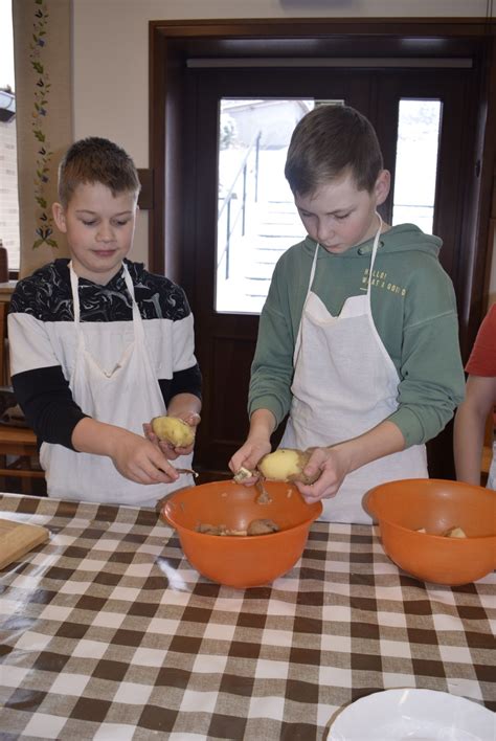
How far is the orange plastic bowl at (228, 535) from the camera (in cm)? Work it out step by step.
Opposite edges: (160, 512), (322, 512)
Real size ≈ 26.1 cm
Apparent size = 322 - 160 = 162 px
Focal length ≈ 690 px
Depth = focal length * real size / apparent size = 690 * 26.1 / 162 = 111.2 cm
